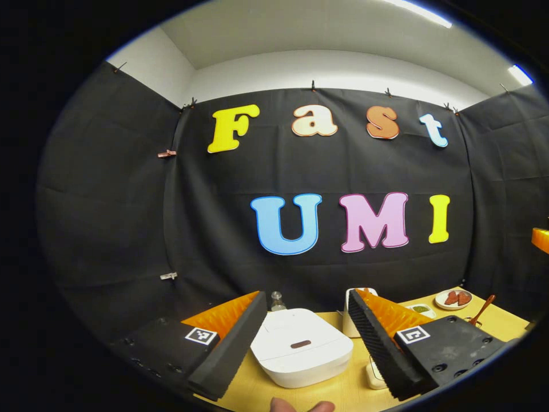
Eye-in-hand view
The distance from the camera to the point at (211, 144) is 937 millimetres.
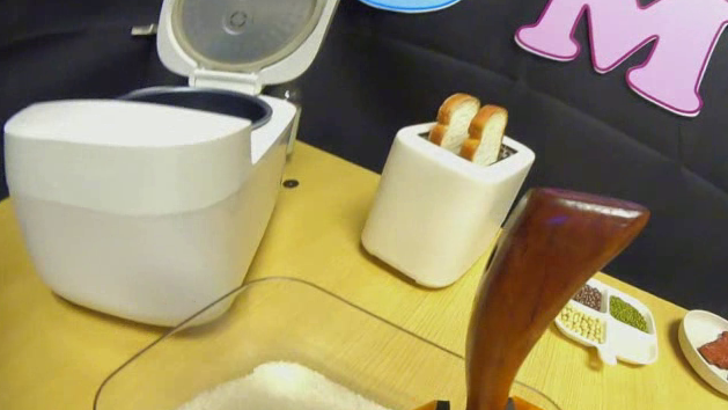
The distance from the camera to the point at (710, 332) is 338 millimetres.
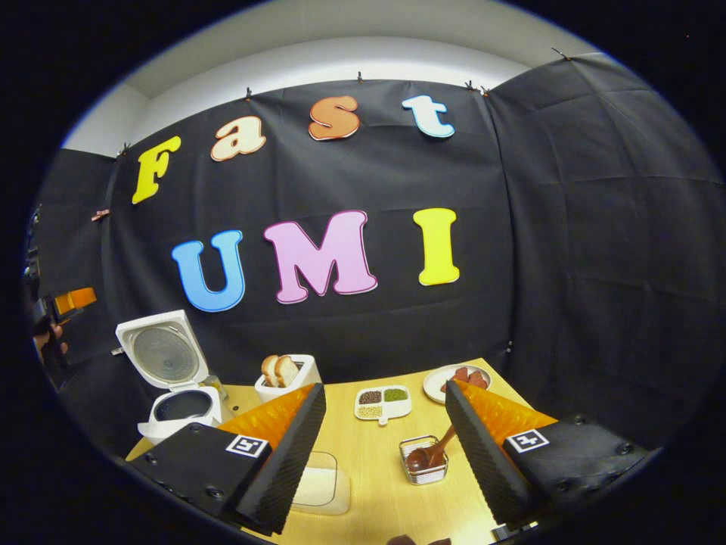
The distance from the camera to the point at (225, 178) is 770 millimetres.
